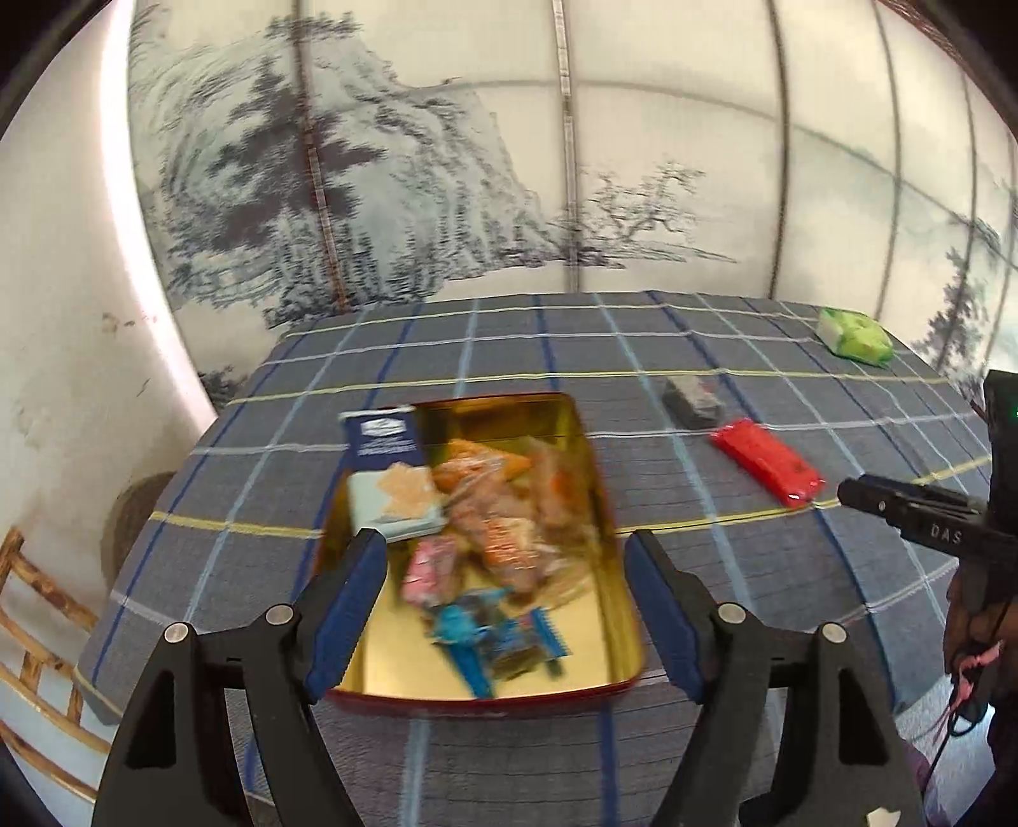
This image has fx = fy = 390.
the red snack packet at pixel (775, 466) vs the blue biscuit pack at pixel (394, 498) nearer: blue biscuit pack
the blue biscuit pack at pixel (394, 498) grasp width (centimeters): 5.6
